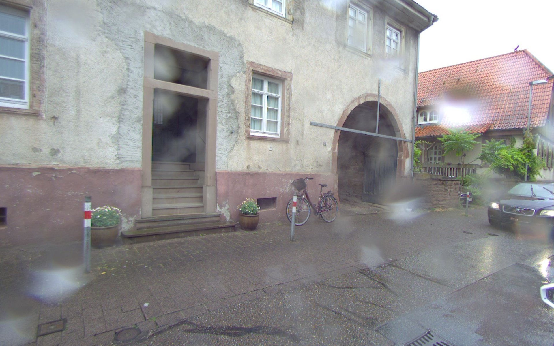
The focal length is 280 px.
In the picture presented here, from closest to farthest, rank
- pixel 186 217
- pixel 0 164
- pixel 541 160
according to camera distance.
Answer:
pixel 0 164 < pixel 186 217 < pixel 541 160

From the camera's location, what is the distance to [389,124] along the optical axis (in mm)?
11234

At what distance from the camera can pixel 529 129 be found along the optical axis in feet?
52.2

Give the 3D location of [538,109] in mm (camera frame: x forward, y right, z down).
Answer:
(16252, 14831, -3617)

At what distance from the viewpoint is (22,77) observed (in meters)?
4.39

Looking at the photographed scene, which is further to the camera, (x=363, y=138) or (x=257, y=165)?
(x=363, y=138)

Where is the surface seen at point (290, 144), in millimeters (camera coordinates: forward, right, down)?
(7482, 298, -765)

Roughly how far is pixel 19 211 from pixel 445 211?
12.3 metres

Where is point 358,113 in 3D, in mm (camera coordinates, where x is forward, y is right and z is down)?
(12362, 3454, -2561)

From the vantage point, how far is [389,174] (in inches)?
439

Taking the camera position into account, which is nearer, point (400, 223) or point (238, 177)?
point (238, 177)

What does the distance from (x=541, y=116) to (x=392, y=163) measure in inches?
460

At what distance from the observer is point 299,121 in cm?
764

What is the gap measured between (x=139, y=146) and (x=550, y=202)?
10.4 metres

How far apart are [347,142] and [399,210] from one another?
12.7ft

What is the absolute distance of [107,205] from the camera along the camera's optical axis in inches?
190

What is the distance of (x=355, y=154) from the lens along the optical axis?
12.7 meters

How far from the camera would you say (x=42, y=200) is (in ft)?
14.5

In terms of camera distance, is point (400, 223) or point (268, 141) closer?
point (268, 141)

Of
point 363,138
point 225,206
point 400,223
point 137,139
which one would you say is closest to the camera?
point 137,139

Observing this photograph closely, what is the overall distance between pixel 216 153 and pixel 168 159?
176 centimetres

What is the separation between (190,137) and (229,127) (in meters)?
1.80

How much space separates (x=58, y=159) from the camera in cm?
454
